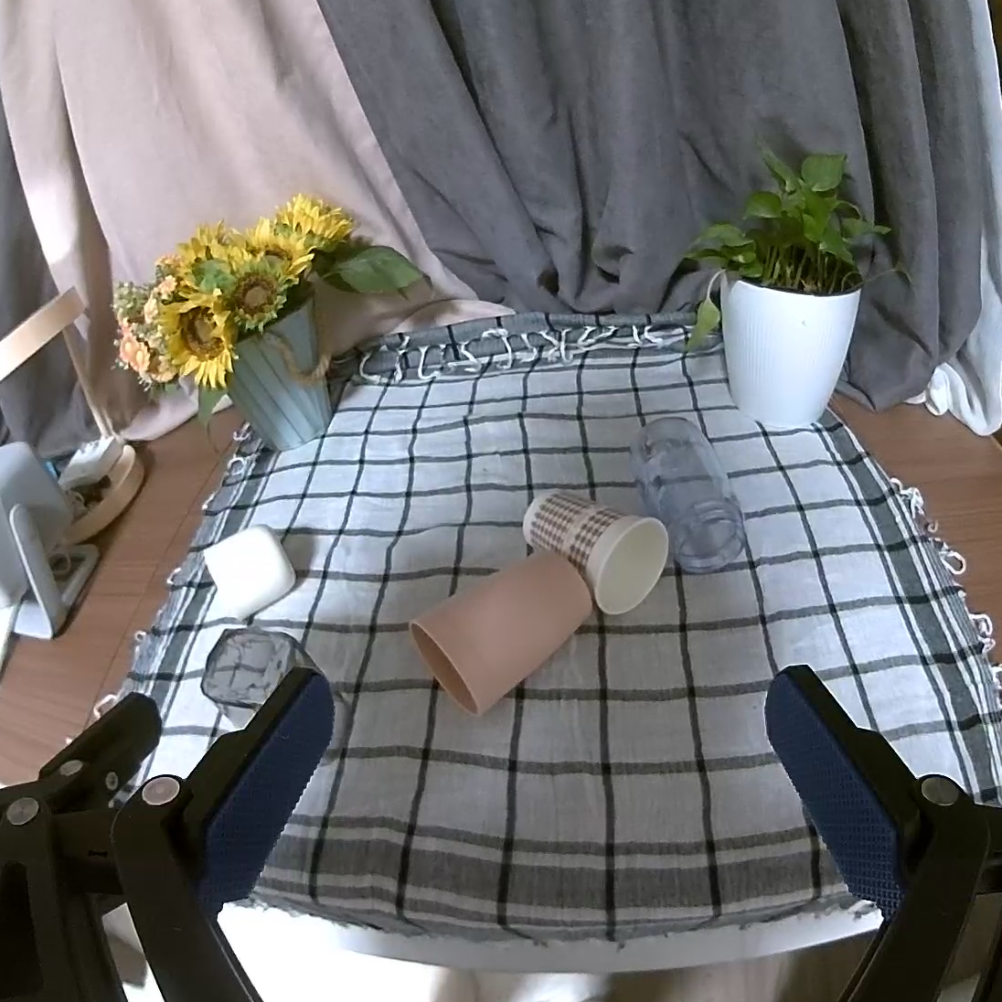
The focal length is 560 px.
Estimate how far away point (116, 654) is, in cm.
42.7
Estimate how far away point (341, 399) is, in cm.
68.9
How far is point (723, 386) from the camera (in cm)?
60.8
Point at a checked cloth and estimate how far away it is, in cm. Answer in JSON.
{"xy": [619, 799], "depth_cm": 30.6}
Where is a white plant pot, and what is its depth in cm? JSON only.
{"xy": [786, 341], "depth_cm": 46.6}
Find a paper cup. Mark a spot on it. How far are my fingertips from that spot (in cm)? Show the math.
Where the fingertips would meet: at (552, 668), depth: about 12.9 cm
Paper cup: at (619, 551), depth: about 37.2 cm
Forward = object depth - fingertip depth = 37.2 - 12.9 = 24.3 cm
Right of the fingertips: about 4.6 cm
Down from the fingertips: about -1.1 cm
Straight-line distance = sqrt(forward^2 + right^2 + down^2) = sqrt(24.3^2 + 4.6^2 + (-1.1)^2) = 24.8 cm
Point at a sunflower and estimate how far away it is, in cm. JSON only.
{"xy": [197, 321], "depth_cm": 43.5}
